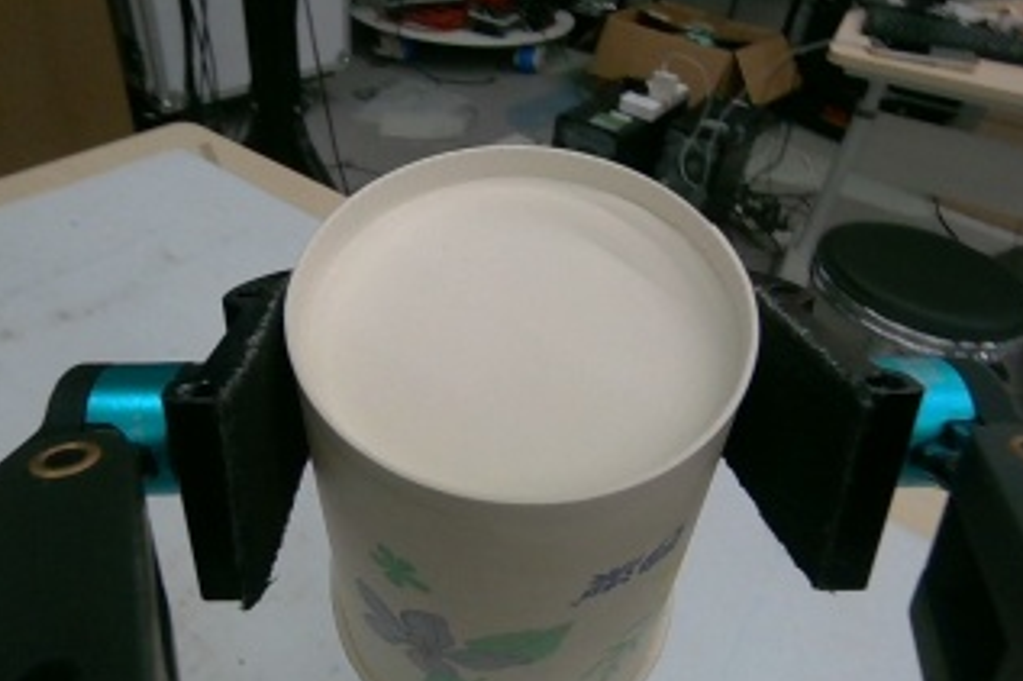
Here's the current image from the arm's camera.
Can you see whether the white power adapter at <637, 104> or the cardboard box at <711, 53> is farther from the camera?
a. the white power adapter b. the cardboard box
b. the cardboard box
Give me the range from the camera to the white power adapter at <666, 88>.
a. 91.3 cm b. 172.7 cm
b. 172.7 cm
